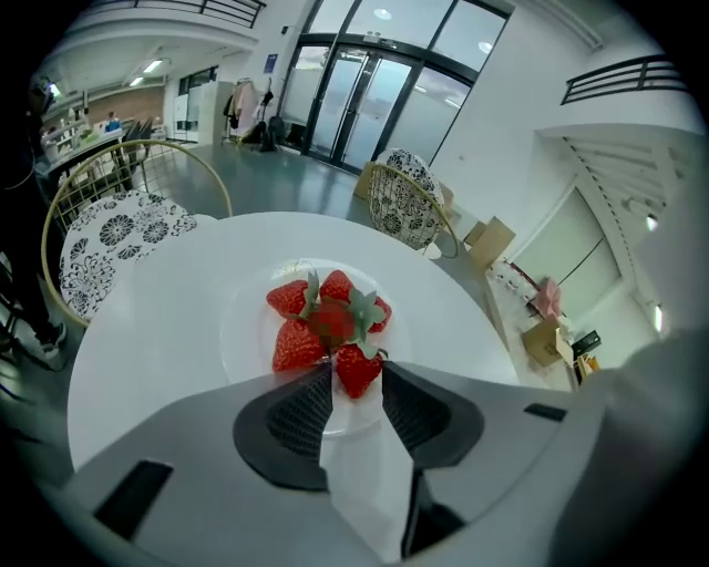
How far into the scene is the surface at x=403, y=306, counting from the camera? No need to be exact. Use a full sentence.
The range from the camera to the surface at x=403, y=306 is 21 cm.
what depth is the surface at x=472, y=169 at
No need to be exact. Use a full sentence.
As far as I can tell, the surface at x=472, y=169 is 210 cm from the camera.
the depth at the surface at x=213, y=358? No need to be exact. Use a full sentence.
The distance between the lens and the surface at x=213, y=358 is 10 cm.
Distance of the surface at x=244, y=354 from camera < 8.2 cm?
Nope.
